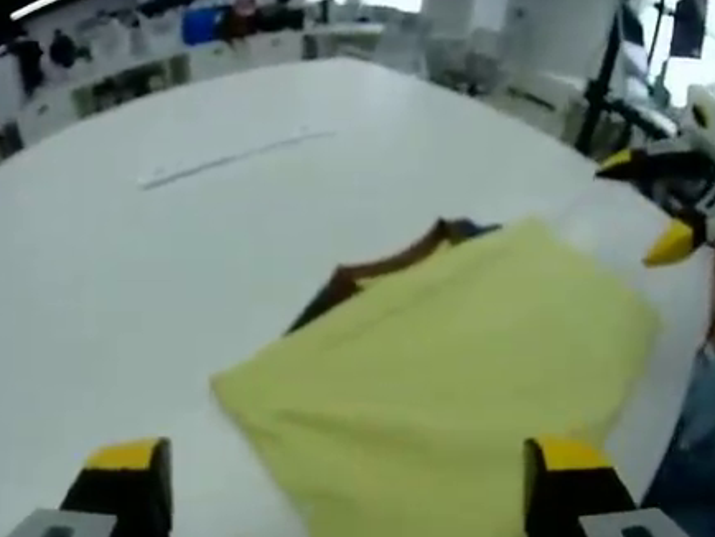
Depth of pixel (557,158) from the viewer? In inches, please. 21.0
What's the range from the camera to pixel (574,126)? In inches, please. 65.5
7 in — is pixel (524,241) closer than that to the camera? No
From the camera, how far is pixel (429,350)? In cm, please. 23.2
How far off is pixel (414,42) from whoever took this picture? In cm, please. 206.8
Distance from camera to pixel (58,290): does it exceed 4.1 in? Yes
